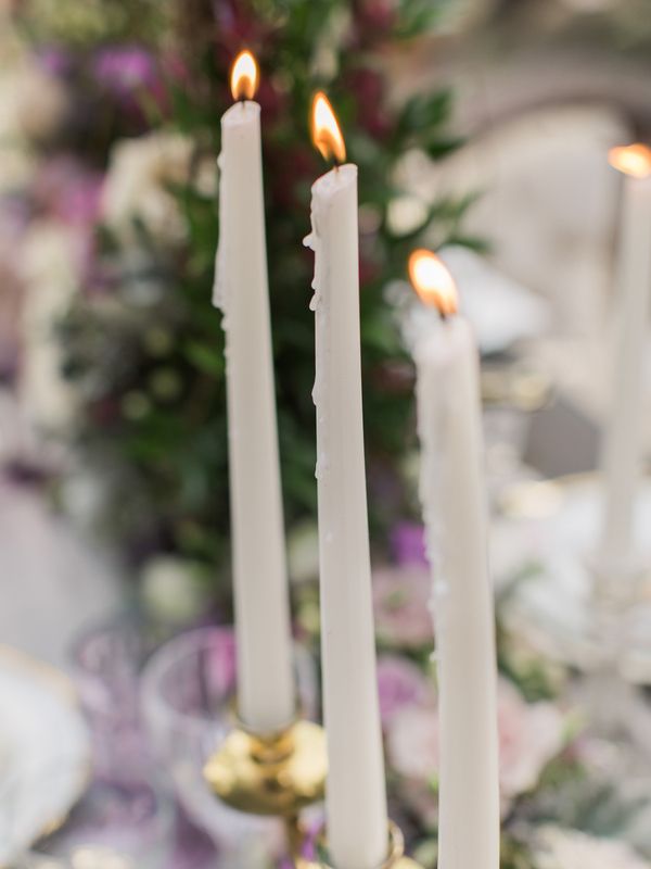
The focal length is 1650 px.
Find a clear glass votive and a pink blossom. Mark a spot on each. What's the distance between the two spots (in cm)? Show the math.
Clear glass votive: pixel (202, 729), depth ≈ 67.4 cm
Pink blossom: pixel (515, 740), depth ≈ 68.1 cm
Difference across the image ≈ 12.9 cm
Depth difference = 68.1 − 67.4 = 0.7 cm
Straight-line distance = √(difference across the image² + depth difference²) = √(12.9² + 0.7²) = 12.9 cm
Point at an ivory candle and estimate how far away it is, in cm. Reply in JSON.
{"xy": [252, 422], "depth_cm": 59.3}
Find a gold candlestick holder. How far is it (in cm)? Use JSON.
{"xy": [271, 773], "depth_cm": 61.6}
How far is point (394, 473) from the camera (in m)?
0.94
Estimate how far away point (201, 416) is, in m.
0.94
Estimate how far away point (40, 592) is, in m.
0.96
